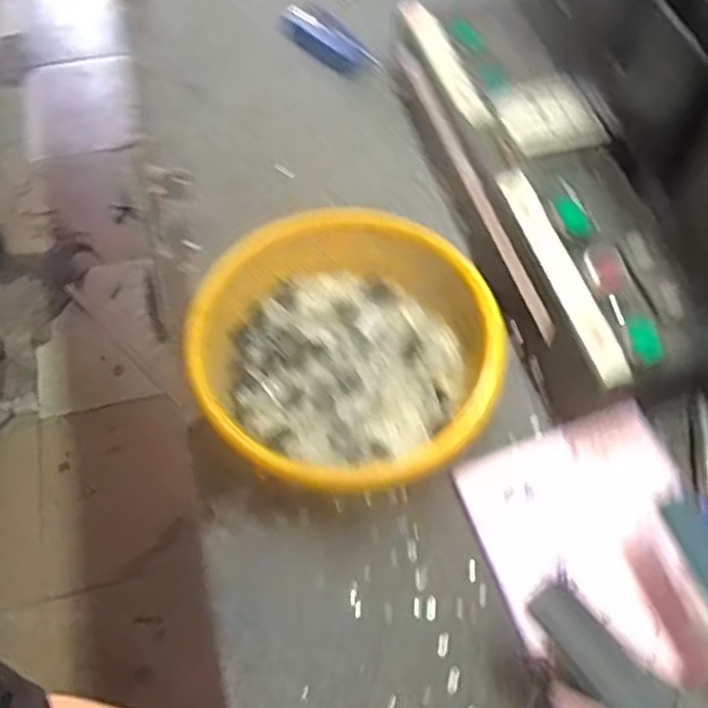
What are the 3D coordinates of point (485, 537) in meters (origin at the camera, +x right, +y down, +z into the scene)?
(0.098, 0.137, 0.534)

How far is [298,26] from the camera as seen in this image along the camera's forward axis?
77.1cm

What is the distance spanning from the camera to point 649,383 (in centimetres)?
54.2

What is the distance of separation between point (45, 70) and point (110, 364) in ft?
3.301

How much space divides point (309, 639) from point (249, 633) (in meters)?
0.042

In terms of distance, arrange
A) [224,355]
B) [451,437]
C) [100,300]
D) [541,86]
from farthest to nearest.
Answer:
[100,300] → [541,86] → [224,355] → [451,437]

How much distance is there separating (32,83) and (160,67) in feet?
5.167

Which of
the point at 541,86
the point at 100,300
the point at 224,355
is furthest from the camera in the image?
the point at 100,300

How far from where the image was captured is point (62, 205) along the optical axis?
71.88 inches

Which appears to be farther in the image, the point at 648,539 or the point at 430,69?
the point at 430,69

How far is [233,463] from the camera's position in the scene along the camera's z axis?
55.0 cm

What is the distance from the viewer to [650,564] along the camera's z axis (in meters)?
0.520

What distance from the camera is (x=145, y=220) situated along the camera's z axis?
67.8 centimetres

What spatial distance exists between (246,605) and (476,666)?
0.164 meters

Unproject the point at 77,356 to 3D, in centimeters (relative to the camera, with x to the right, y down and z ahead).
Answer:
(-64.9, 0.5, 165.4)

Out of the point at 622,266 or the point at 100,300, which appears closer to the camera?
the point at 622,266

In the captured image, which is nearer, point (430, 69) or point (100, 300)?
point (430, 69)

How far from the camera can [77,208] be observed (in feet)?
5.799

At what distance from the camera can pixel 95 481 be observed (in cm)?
149.1

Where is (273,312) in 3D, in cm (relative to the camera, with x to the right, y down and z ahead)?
(-6.7, -3.5, 59.5)

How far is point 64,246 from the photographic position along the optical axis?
5.768 ft

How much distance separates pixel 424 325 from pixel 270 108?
1.032 ft

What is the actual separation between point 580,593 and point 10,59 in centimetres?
217.7
